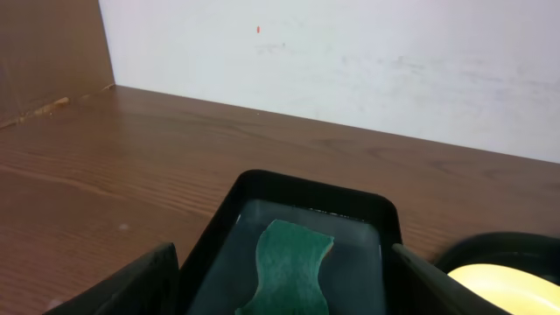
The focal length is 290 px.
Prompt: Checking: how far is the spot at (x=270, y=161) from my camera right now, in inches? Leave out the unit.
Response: 18.0

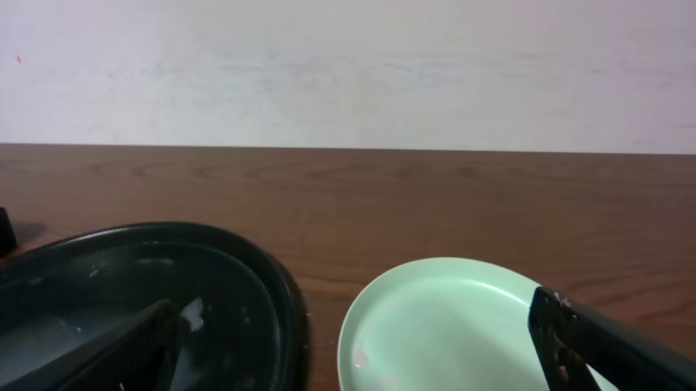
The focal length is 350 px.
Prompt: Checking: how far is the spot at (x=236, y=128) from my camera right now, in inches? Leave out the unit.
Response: 25.0

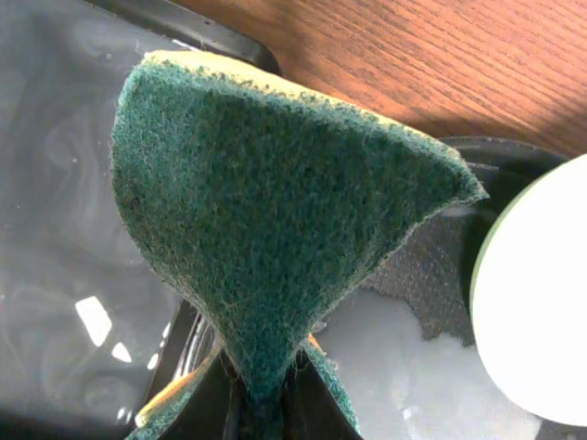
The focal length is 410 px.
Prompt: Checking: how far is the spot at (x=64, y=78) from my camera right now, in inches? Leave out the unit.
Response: 8.5

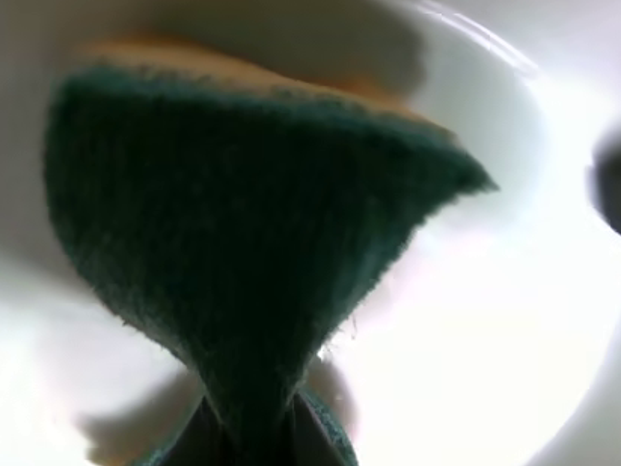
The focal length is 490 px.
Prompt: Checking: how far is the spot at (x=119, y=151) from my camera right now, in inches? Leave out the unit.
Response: 2.9

